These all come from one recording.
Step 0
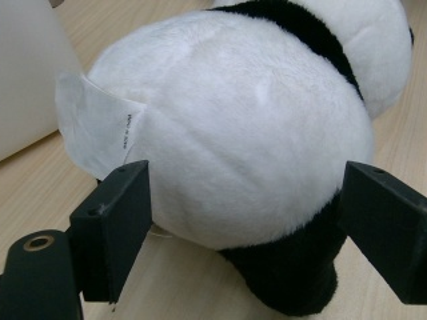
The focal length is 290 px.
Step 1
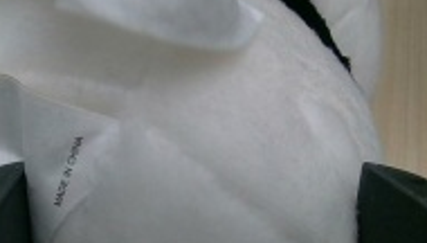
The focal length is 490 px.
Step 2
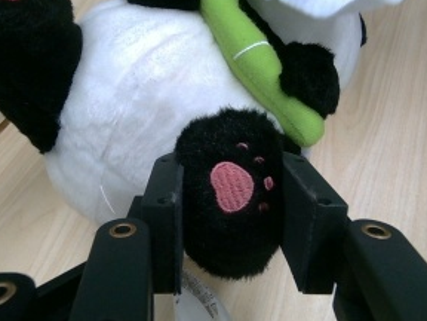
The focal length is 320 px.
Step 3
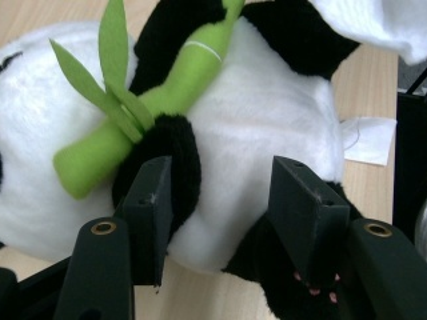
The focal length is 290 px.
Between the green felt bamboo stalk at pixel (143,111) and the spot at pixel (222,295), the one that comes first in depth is the green felt bamboo stalk at pixel (143,111).
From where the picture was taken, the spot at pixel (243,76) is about 13.6 cm away.
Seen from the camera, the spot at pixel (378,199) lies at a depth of 22.0 cm.
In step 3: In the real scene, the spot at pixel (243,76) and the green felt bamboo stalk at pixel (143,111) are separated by 5.0 cm, point to point.
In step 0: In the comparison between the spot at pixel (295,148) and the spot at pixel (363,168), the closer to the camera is the spot at pixel (363,168).
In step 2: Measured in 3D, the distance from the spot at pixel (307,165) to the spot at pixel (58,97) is 10.0 cm.
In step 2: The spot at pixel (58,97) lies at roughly 12.8 cm from the camera.
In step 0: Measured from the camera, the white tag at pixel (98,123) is 11.6 cm away.
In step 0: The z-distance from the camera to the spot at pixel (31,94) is 21.9 cm.
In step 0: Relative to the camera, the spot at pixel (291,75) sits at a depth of 11.9 cm.
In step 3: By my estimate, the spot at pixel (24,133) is 11.9 cm from the camera.
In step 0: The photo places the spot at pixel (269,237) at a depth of 12.1 cm.
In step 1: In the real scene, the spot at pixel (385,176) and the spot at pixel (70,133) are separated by 5.7 cm, point to point.
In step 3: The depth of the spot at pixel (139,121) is 11.8 cm.
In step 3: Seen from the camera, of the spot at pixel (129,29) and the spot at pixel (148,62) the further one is the spot at pixel (129,29).
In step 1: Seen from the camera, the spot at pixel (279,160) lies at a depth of 8.8 cm.
